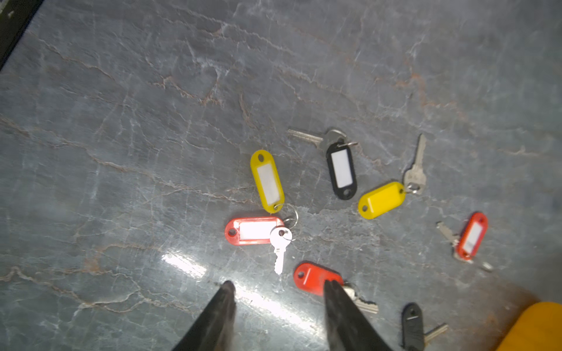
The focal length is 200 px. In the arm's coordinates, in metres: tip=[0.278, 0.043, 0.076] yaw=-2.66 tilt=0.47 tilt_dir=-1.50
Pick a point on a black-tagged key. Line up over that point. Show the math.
Black-tagged key: at (338, 154)
Where the gripper would land: (262, 238)
Gap right in the image ~ 0.066 m
Gap up in the image ~ 0.065 m
Image right, in the arm's axes = (cos(yaw), sin(yaw)) = (cos(-2.66), sin(-2.66)) = (-0.886, -0.463)
Image up, in the arm's axes = (-sin(yaw), cos(yaw)) = (0.463, -0.886)
Move = gap right * image right + gap up * image up = 0.066 * (-0.886, -0.463) + 0.065 * (0.463, -0.886) = (-0.028, -0.088) m
Goal = tip + move = (0.278, 0.043) + (-0.028, -0.088) = (0.250, -0.045) m
Distance to move = sqrt((-0.028)**2 + (-0.088)**2) = 0.092 m
Lined up already (within 0.02 m)? 0.092 >= 0.02, so no
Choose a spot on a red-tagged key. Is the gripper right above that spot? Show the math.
Red-tagged key: at (248, 230)
Where the gripper would land: (262, 238)
Gap right in the image ~ -0.012 m
Gap up in the image ~ 0.006 m
Image right, in the arm's axes = (cos(yaw), sin(yaw)) = (cos(-2.66), sin(-2.66)) = (-0.886, -0.463)
Image up, in the arm's axes = (-sin(yaw), cos(yaw)) = (0.463, -0.886)
Move = gap right * image right + gap up * image up = -0.012 * (-0.886, -0.463) + 0.006 * (0.463, -0.886) = (0.013, 0.000) m
Goal = tip + move = (0.278, 0.043) + (0.013, 0.000) = (0.291, 0.043) m
Distance to move = sqrt(0.013**2 + 0.000**2) = 0.013 m
Lined up (within 0.02 m)? 0.013 < 0.02, so yes
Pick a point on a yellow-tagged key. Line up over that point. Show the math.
Yellow-tagged key: at (385, 198)
Where the gripper would land: (262, 238)
Gap right in the image ~ 0.113 m
Gap up in the image ~ 0.028 m
Image right, in the arm's axes = (cos(yaw), sin(yaw)) = (cos(-2.66), sin(-2.66)) = (-0.886, -0.463)
Image up, in the arm's axes = (-sin(yaw), cos(yaw)) = (0.463, -0.886)
Move = gap right * image right + gap up * image up = 0.113 * (-0.886, -0.463) + 0.028 * (0.463, -0.886) = (-0.087, -0.077) m
Goal = tip + move = (0.278, 0.043) + (-0.087, -0.077) = (0.191, -0.034) m
Distance to move = sqrt((-0.087)**2 + (-0.077)**2) = 0.116 m
Lined up already (within 0.02 m)? 0.116 >= 0.02, so no
